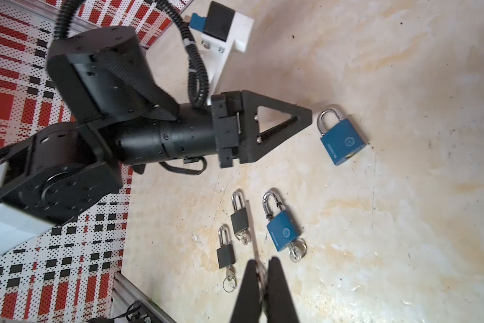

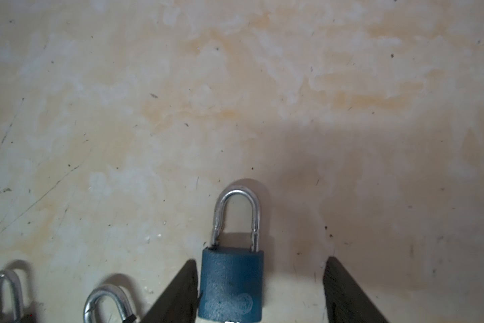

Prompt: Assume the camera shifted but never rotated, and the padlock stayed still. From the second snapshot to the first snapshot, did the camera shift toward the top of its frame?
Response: no

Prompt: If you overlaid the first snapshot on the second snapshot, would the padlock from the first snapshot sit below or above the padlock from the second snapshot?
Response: above

